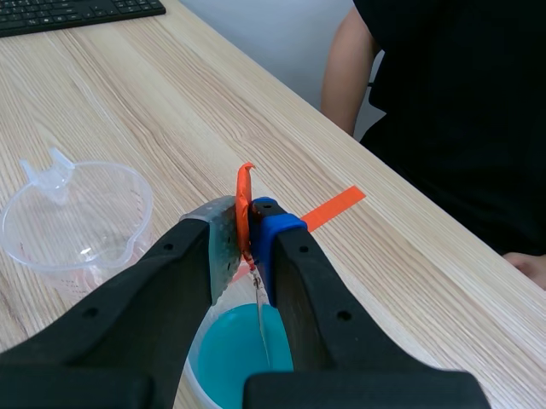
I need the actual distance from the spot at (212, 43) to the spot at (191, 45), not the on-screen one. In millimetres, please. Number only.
35
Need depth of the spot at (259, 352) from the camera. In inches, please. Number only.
9.4
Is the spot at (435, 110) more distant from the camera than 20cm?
yes
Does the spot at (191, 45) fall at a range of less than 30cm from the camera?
no
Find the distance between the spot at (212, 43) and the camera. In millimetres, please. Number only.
556
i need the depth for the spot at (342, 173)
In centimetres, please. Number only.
40.4
